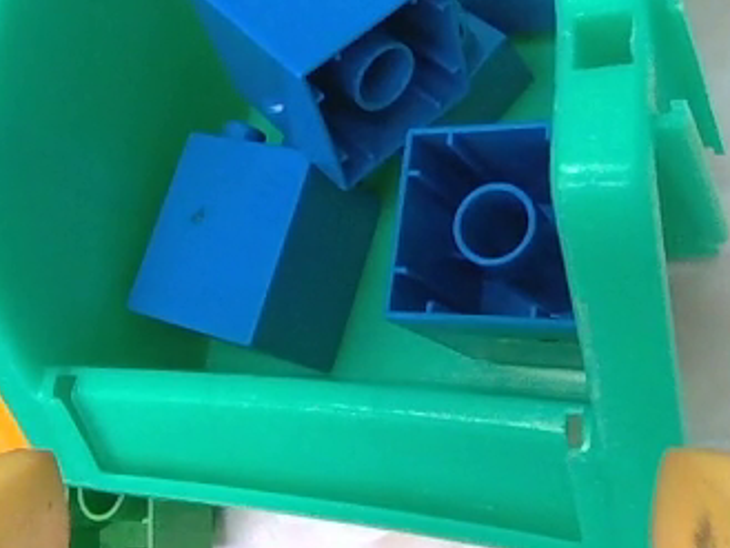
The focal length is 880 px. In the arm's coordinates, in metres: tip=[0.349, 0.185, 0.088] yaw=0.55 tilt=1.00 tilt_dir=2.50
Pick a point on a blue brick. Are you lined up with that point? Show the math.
Blue brick: at (327, 12)
Going straight down, the gripper lands at: (491, 515)
Offset right in the image ≈ -0.013 m
Offset up in the image ≈ 0.075 m
Image right, in the arm's axes = (cos(yaw), sin(yaw)) = (cos(0.55), sin(0.55)) = (0.853, 0.523)
Image up, in the arm's axes = (-sin(yaw), cos(yaw)) = (-0.523, 0.853)
Move = offset right * image right + offset up * image up = -0.013 * (0.853, 0.523) + 0.075 * (-0.523, 0.853) = (-0.050, 0.057) m
New position = tip + move = (0.349, 0.185) + (-0.050, 0.057) = (0.299, 0.242) m
Distance to move = sqrt((-0.050)^2 + 0.057^2) = 0.076 m
Lined up (within 0.02 m)? 0.076 >= 0.02, so no
